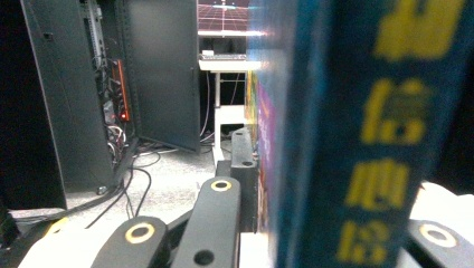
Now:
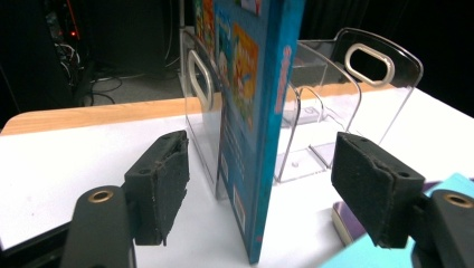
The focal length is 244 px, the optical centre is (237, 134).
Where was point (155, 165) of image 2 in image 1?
on the gripper
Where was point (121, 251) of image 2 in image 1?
on the gripper
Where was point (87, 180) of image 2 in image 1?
out of view
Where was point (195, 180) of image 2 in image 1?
out of view
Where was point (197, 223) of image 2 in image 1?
out of view
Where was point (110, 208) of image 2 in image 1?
on the gripper
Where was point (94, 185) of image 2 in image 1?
out of view
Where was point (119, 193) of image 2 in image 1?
on the gripper
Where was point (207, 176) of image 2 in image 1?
out of view
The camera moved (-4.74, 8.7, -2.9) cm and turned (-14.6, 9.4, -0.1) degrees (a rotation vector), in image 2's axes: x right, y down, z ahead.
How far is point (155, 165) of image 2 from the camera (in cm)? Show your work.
Match in image 1: it moves with the camera, so can't triangulate
Depth ≈ 7.6 cm
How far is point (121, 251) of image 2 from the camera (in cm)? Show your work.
Match in image 1: it moves with the camera, so can't triangulate
Depth ≈ 5.0 cm
